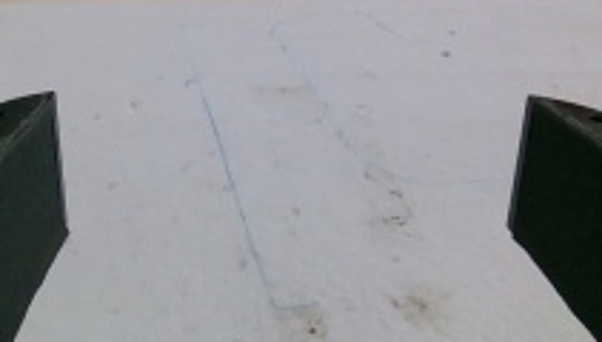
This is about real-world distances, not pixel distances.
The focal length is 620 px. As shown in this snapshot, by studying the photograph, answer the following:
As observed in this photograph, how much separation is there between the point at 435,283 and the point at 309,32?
199mm

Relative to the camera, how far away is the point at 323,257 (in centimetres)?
21.5

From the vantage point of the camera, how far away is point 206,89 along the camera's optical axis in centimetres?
30.0

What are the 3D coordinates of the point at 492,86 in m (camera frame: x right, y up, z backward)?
(0.098, 0.045, -0.332)

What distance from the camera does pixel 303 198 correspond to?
240 mm

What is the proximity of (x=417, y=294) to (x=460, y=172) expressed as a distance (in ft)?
0.246

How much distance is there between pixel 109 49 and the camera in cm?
32.4

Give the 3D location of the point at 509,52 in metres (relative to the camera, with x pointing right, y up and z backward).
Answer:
(0.120, 0.070, -0.371)

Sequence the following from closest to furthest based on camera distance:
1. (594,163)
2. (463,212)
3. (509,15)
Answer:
(594,163) → (463,212) → (509,15)

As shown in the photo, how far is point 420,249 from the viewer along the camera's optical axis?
22.4 cm

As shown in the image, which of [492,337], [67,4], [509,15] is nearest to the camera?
[492,337]

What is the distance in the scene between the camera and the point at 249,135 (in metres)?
0.272

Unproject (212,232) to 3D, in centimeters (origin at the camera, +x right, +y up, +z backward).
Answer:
(-3.1, -2.1, -21.9)

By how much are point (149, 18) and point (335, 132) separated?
0.153 m

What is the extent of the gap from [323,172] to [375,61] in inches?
4.47

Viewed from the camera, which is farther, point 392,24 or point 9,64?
point 392,24

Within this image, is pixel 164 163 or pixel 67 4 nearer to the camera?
pixel 164 163

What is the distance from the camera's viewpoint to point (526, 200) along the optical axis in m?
0.117

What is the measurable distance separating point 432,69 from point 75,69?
190 mm

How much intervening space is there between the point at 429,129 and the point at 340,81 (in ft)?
0.180

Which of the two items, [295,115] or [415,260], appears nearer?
[415,260]

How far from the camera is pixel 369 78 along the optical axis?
0.327 meters

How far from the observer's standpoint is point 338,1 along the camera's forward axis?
0.411 metres
